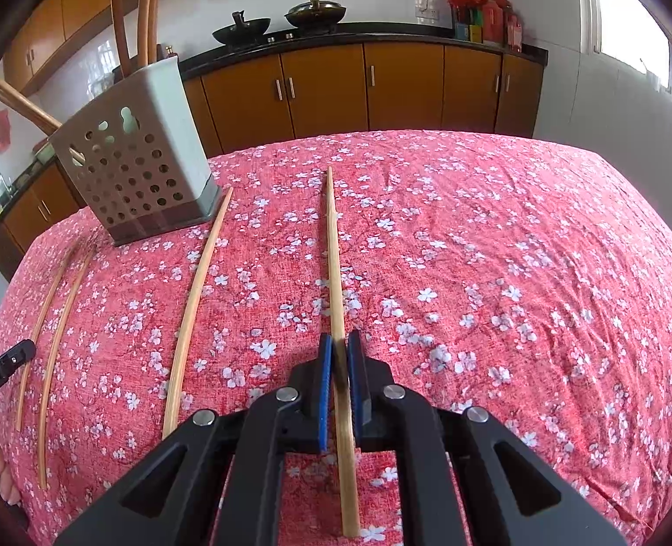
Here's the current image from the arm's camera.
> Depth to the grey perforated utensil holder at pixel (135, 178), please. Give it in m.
Estimated at 0.166 m.
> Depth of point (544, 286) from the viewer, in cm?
It's 13.6 cm away.
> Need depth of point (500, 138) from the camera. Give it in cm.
The depth is 29.7 cm.
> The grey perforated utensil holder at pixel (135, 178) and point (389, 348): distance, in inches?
Just about 8.8 in.
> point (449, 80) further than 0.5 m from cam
yes
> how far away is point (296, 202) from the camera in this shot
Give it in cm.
21.3 cm or so.
